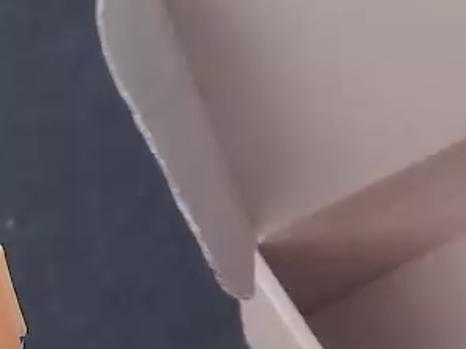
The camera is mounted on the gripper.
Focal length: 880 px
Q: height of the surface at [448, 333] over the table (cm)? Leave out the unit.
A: 0.0
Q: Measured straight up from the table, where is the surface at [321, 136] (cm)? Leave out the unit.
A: 10.4
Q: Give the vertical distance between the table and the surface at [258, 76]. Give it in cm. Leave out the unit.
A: 12.3
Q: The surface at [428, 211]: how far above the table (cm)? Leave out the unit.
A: 4.2
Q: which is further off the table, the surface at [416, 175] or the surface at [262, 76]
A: surface at [262, 76]
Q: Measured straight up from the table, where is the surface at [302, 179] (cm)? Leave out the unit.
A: 9.7
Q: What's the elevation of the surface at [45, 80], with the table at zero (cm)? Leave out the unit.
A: 0.0
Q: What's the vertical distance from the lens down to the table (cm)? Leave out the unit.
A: 34.9
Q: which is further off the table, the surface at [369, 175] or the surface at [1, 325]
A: surface at [1, 325]
